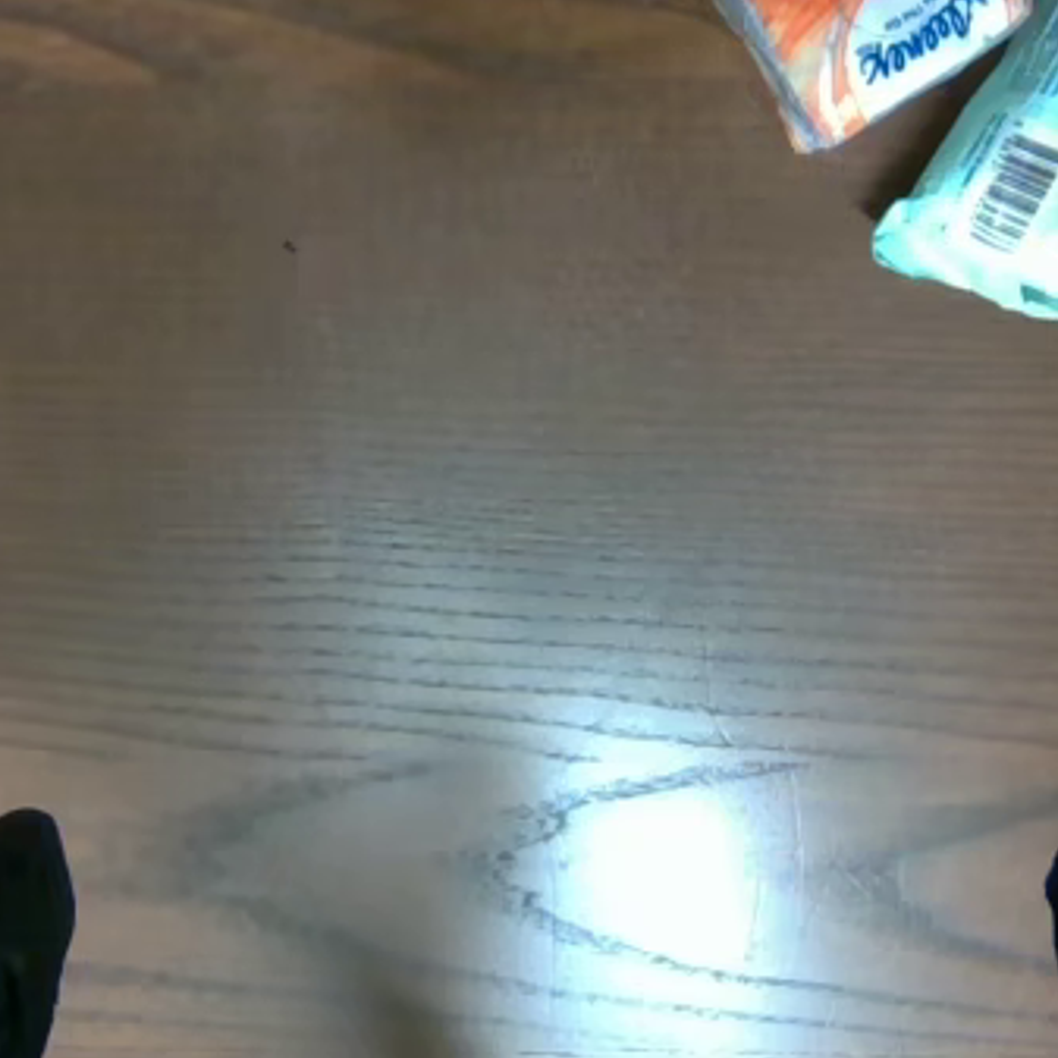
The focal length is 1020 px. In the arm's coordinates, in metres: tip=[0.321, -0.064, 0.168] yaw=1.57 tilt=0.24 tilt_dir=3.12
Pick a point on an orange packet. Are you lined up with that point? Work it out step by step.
Orange packet: at (861, 20)
Where the gripper would land: (543, 496)
Offset right in the picture ≈ 0.064 m
Offset up in the picture ≈ 0.108 m
Picture right, in the arm's axes = (cos(yaw), sin(yaw)) = (cos(1.57), sin(1.57)) = (0.001, 1.000)
Picture up, in the arm's axes = (-sin(yaw), cos(yaw)) = (-1.000, 0.001)
Move = offset right × picture right + offset up × picture up = 0.064 × (0.001, 1.000) + 0.108 × (-1.000, 0.001) = (-0.108, 0.064) m
Target = tip + move = (0.321, -0.064) + (-0.108, 0.064) = (0.213, 0.000) m
Distance to move = √((-0.108)² + 0.064²) = 0.126 m
Lined up (within 0.02 m)? 0.126 ≥ 0.02, so no
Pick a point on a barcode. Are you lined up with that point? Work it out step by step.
Barcode: at (1028, 161)
Where the gripper would land: (543, 496)
Offset right in the picture ≈ 0.103 m
Offset up in the picture ≈ 0.081 m
Picture right, in the arm's axes = (cos(yaw), sin(yaw)) = (cos(1.57), sin(1.57)) = (0.001, 1.000)
Picture up, in the arm's axes = (-sin(yaw), cos(yaw)) = (-1.000, 0.001)
Move = offset right × picture right + offset up × picture up = 0.103 × (0.001, 1.000) + 0.081 × (-1.000, 0.001) = (-0.081, 0.103) m
Target = tip + move = (0.321, -0.064) + (-0.081, 0.103) = (0.240, 0.039) m
Distance to move = √((-0.081)² + 0.103²) = 0.131 m
Lined up (within 0.02 m)? 0.131 ≥ 0.02, so no
